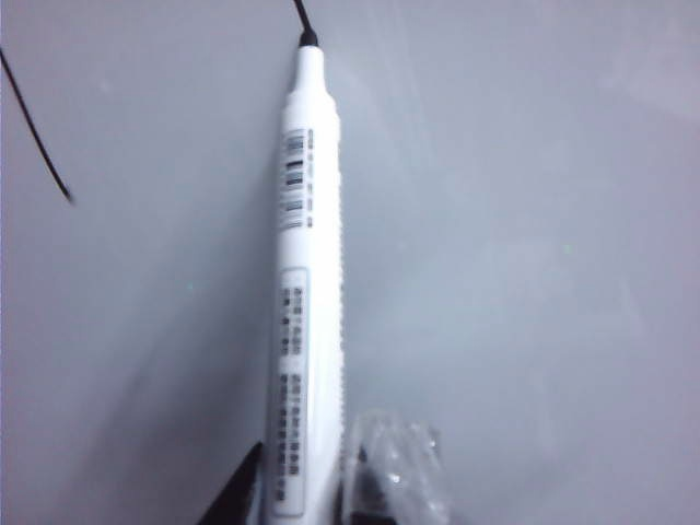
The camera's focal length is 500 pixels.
### Could you figure out which of the spot at <312, 319> and the spot at <311, 493> is farther away?
The spot at <312, 319>.

### Could you figure out which of the spot at <292, 457> and the spot at <273, 374> is farther away?
The spot at <273, 374>.

### Is the camera more than 12 inches away from the spot at <324, 356>? (yes/no)
No.

### The spot at <281, 290> — depth? Roughly is fine.
Roughly 6 inches.

### How far is the spot at <312, 323> from where the picture was taken? Roughly is fine.
Roughly 5 inches.

### Kindly provide the distance between the spot at <312, 323> and the spot at <311, 493>. Roughly is fine.
Roughly 2 inches.

